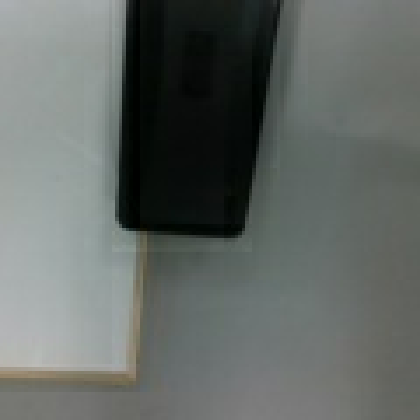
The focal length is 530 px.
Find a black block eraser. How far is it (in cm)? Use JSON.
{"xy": [197, 113], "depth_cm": 18.7}
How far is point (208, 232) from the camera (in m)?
0.20
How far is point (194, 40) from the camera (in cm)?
17.9
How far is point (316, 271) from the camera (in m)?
0.26
